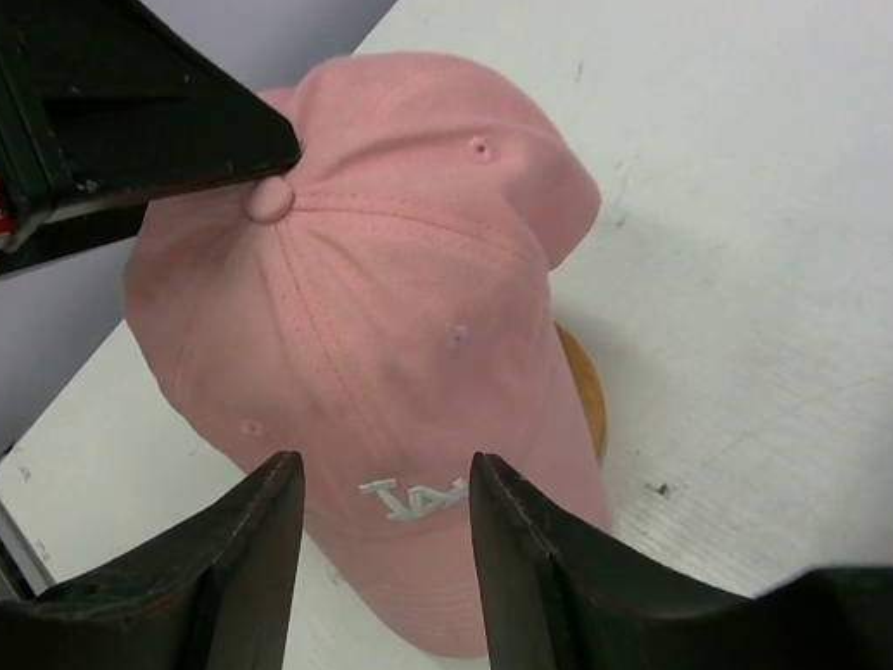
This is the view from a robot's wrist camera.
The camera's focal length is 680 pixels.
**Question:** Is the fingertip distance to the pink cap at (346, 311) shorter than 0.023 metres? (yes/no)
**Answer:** No.

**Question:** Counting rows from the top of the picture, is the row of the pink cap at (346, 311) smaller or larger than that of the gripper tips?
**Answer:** Smaller.

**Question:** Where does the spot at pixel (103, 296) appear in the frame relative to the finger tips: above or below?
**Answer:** Above.

